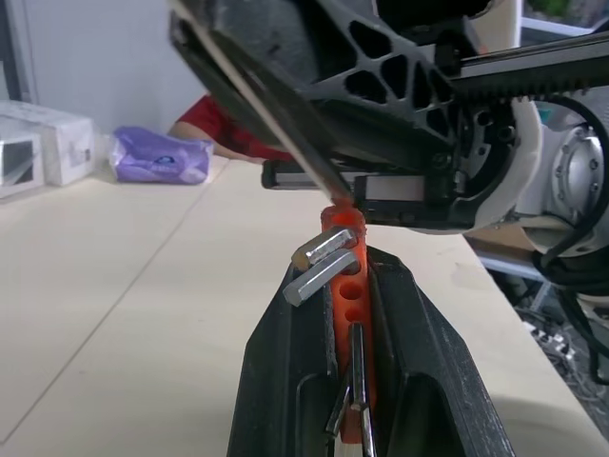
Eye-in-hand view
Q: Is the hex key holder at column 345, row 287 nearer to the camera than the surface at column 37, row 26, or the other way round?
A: the hex key holder at column 345, row 287
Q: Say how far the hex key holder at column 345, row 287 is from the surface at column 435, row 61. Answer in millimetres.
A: about 65 millimetres
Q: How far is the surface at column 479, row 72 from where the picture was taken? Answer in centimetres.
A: about 9.5 centimetres
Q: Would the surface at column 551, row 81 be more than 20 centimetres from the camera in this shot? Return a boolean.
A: false
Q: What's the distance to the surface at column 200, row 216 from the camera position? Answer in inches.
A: about 18.8 inches
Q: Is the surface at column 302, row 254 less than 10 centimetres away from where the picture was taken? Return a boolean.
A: true
